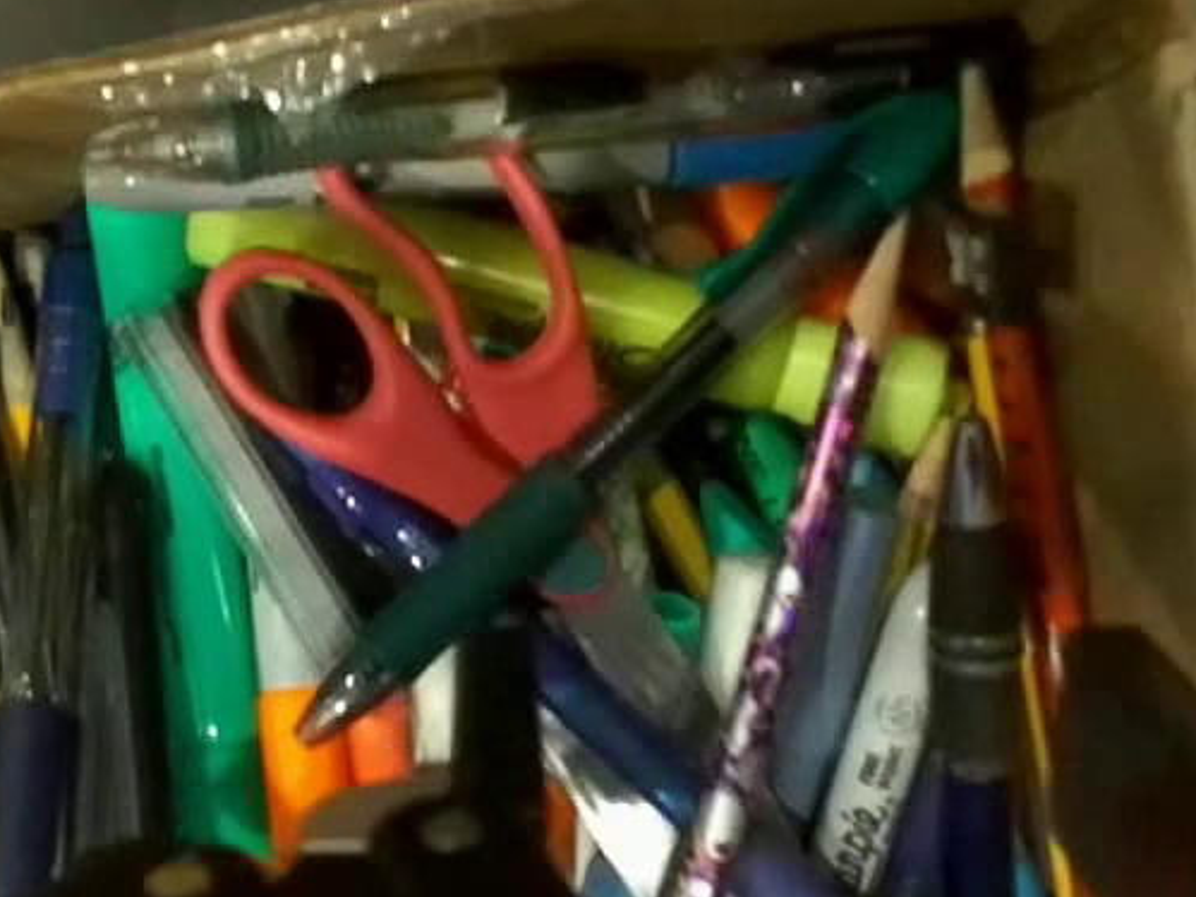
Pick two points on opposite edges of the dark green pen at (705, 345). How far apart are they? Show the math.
Actual span ≈ 12.9 cm
Edge pixels: (323, 740), (945, 98)
Span in the image = √((945 - 323)² + (740 - 98)²) = 894 px
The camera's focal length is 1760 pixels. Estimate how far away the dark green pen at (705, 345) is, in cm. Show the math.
Distance = focal length · actual span / span in the image = 1760 · 12.9 / 894 = 25.4 cm
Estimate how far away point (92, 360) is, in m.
0.279
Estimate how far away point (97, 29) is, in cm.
33.0
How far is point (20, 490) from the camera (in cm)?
28.0
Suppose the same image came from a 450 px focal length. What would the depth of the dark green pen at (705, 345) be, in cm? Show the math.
Distance = focal length · actual span / span in the image = 450 · 12.9 / 894 = 6.5 cm
